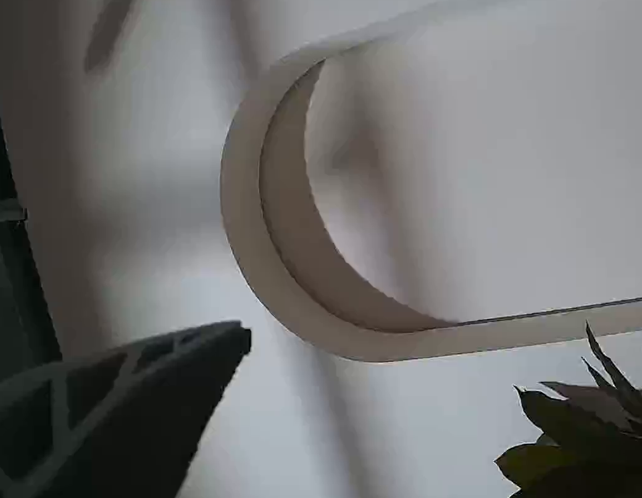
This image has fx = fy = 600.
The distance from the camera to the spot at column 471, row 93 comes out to one hundred forty-three centimetres.
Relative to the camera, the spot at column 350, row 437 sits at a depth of one hundred sixty-three centimetres.
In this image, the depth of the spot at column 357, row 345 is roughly one hundred sixty-three centimetres.
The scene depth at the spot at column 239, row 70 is one hundred fifty-three centimetres.
